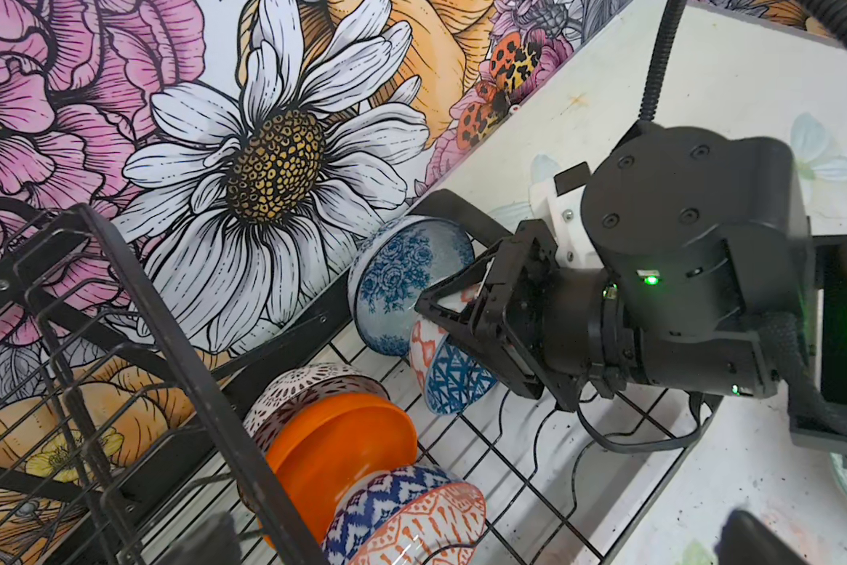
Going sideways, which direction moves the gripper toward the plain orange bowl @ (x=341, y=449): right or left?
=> left
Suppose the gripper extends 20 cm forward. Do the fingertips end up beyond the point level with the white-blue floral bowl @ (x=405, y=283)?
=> No.
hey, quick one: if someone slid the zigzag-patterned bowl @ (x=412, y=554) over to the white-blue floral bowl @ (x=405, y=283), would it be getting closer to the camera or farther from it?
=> farther
